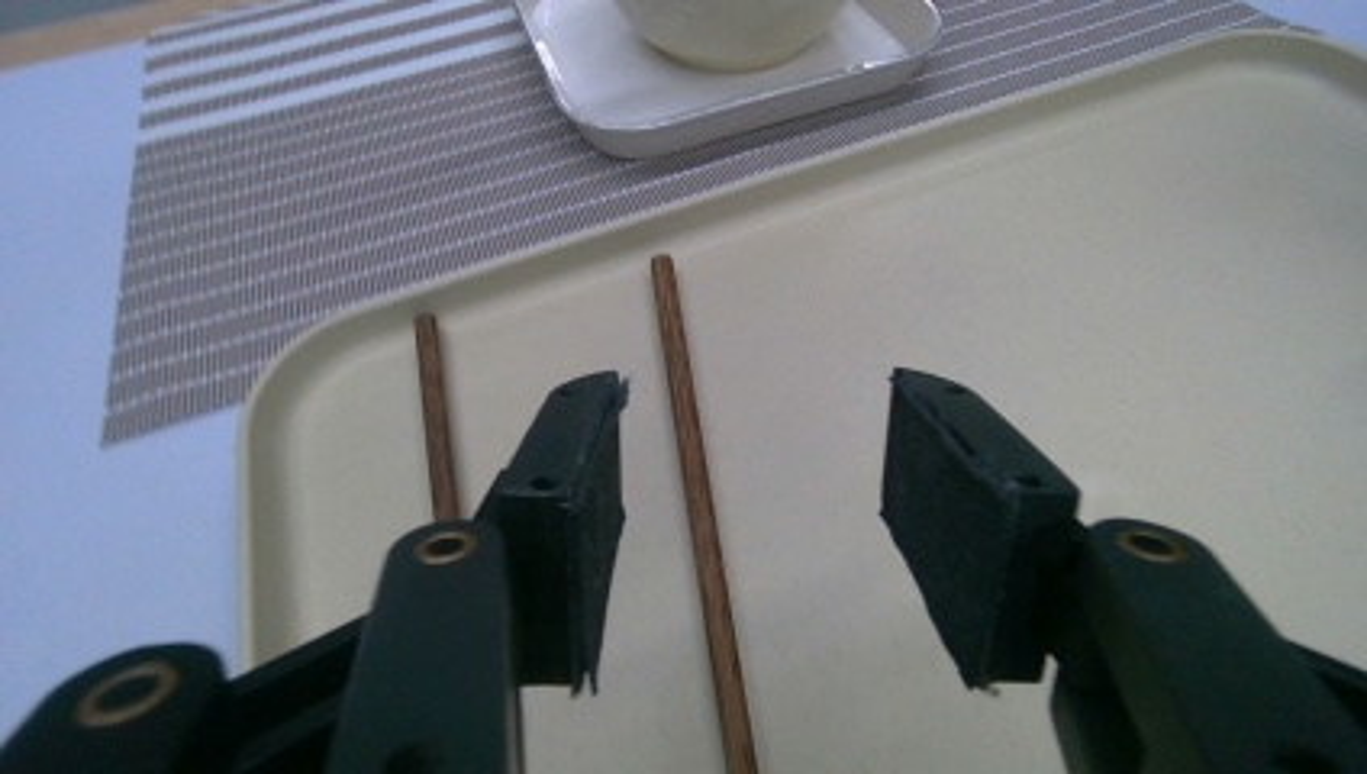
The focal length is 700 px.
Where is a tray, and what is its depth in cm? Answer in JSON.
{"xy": [646, 104], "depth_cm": 27.0}
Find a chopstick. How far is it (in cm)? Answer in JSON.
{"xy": [727, 682], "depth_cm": 14.9}
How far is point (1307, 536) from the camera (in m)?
0.160
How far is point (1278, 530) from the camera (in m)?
0.161
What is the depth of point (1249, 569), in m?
0.157
